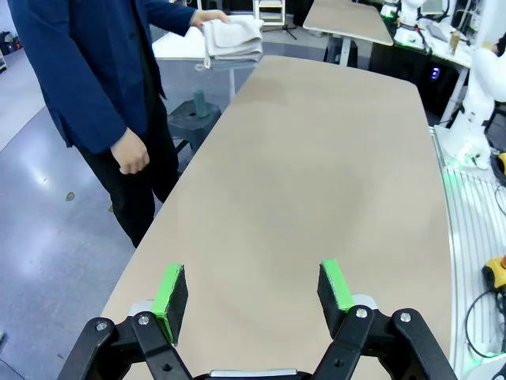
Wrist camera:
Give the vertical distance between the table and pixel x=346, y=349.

Approx. 358 mm

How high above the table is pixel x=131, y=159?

Approx. 70 mm

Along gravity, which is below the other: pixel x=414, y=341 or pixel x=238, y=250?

Pixel x=238, y=250

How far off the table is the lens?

Approx. 453 mm

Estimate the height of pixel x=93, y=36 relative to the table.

Approx. 310 mm

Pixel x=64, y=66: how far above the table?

Approx. 298 mm

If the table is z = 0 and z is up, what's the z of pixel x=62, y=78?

Approx. 278 mm

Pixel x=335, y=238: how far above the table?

Approx. 0 mm

